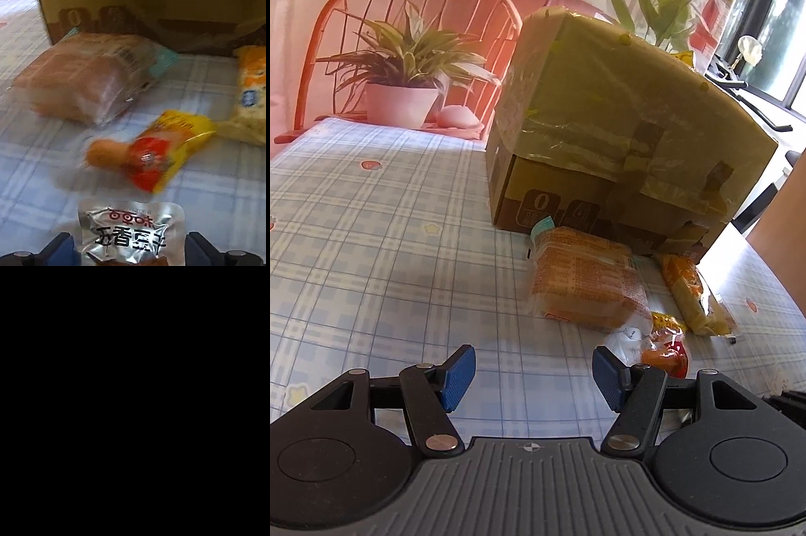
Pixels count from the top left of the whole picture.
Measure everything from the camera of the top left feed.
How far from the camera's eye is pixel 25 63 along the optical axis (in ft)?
1.135

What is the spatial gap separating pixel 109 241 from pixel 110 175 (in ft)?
0.253

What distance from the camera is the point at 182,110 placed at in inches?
9.67

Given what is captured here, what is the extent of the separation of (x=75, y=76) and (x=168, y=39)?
0.117m

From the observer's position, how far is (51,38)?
335mm

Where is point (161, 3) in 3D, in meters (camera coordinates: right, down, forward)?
(0.025, -0.117, 0.270)

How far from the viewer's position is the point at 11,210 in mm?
196

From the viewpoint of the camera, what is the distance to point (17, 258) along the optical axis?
0.085 m

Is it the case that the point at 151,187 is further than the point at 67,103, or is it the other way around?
the point at 67,103

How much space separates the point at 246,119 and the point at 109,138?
0.296ft

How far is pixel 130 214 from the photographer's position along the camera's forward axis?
5.45 inches

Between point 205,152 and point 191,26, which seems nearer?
point 205,152

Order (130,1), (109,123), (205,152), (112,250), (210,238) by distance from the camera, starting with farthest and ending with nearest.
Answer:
(130,1) → (109,123) → (205,152) → (210,238) → (112,250)

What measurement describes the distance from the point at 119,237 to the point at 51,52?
186 millimetres

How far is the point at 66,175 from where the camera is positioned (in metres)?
0.212

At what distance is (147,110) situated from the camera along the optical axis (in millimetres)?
252

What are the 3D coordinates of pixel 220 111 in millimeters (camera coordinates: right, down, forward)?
(67, -17, 238)
